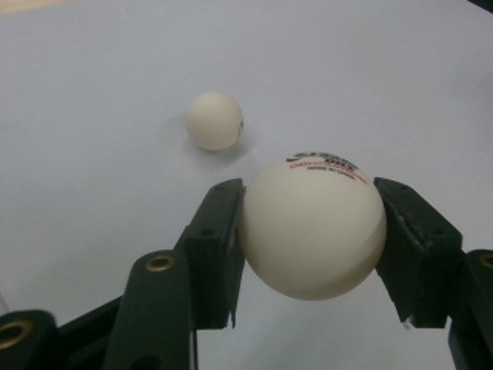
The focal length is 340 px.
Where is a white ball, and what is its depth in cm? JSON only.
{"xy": [313, 224], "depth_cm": 7.0}
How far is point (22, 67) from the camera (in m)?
0.259
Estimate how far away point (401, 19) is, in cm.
39.9
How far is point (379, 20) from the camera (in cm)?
39.0
